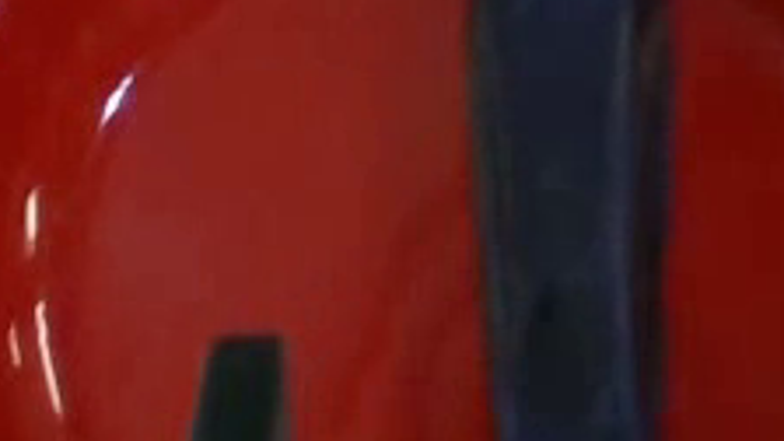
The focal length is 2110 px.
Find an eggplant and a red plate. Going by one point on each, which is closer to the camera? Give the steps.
Eggplant: at (572, 166), depth: about 43.2 cm
Red plate: at (183, 166), depth: about 49.1 cm
Compare the depths: 43.2 < 49.1
Answer: eggplant
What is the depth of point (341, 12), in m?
0.493
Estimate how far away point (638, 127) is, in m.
0.438
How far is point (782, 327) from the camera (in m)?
0.445
